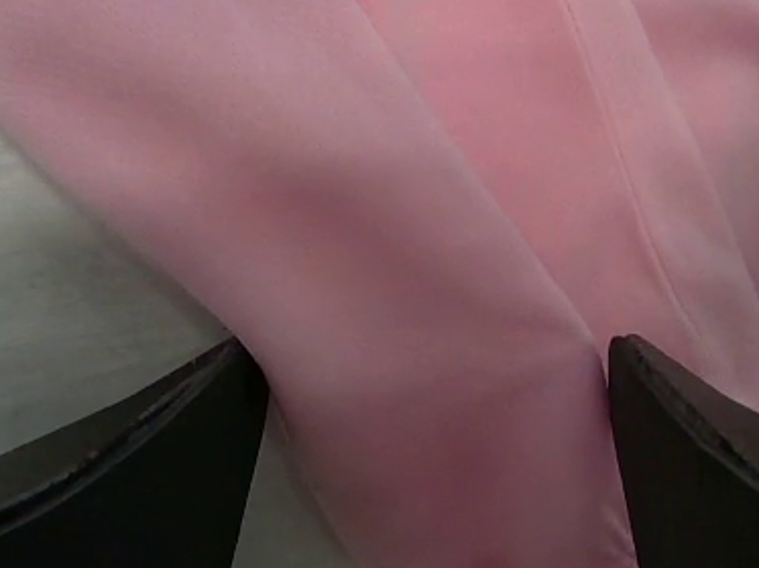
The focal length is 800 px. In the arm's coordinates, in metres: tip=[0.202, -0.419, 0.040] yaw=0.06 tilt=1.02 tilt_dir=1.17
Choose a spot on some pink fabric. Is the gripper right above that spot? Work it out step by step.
Pink fabric: pixel (442, 60)
Spot straight below the gripper: (432, 348)
Gap right in the image ~ 0.011 m
Gap up in the image ~ 0.057 m
Image right, in the arm's axes = (cos(yaw), sin(yaw)) = (cos(0.06), sin(0.06)) = (0.998, 0.060)
Image up, in the arm's axes = (-sin(yaw), cos(yaw)) = (-0.060, 0.998)
Move = gap right * image right + gap up * image up = 0.011 * (0.998, 0.060) + 0.057 * (-0.060, 0.998) = (0.008, 0.058) m
New position = tip + move = (0.202, -0.419) + (0.008, 0.058) = (0.210, -0.361) m
Distance to move = sqrt(0.008**2 + 0.058**2) = 0.059 m
Lined up (within 0.02 m)? 0.059 >= 0.02, so no
